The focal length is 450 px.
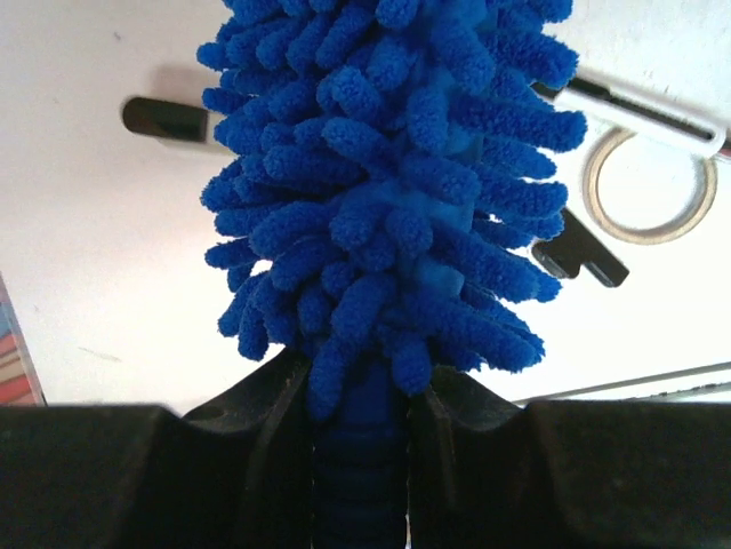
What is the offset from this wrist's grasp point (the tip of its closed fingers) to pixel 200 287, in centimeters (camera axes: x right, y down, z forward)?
(-14.6, -0.6, 25.0)

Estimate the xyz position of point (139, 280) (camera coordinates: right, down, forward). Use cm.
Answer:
(-20.5, 0.6, 40.4)

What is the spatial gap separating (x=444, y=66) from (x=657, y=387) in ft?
1.24

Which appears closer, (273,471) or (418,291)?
(273,471)

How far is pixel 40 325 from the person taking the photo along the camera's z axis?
1.390 ft

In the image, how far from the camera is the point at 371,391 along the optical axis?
0.10m

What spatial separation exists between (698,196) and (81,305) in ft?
1.75

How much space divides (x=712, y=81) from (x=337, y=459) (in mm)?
393

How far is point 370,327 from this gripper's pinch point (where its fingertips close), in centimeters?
5.4

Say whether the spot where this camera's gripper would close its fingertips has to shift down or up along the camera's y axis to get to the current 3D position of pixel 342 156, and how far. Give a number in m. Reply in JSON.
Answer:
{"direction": "up", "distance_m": 0.044}

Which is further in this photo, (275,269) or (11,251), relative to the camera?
(11,251)

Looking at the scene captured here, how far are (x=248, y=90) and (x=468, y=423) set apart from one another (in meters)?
0.10

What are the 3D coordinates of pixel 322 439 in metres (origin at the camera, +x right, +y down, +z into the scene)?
(-0.010, 0.038, 0.103)

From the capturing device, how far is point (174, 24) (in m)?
0.36

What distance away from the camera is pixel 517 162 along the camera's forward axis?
0.339 feet

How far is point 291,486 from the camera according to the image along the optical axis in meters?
0.08

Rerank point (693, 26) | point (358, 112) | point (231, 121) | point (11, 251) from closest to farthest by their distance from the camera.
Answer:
point (358, 112)
point (231, 121)
point (693, 26)
point (11, 251)

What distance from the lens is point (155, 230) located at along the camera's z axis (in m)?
0.40

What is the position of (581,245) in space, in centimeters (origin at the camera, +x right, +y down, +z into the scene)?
(16.8, -2.2, 34.7)

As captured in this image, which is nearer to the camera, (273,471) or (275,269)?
(273,471)

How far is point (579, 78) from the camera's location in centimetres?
32.5

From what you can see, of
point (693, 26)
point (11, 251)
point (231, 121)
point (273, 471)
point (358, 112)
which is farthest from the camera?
point (11, 251)

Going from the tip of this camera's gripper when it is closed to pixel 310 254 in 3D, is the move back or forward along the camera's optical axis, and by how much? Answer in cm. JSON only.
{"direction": "back", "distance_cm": 4.8}

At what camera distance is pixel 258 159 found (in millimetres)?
105

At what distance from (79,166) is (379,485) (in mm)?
415

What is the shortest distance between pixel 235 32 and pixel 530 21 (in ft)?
0.24

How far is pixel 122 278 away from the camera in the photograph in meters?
0.41
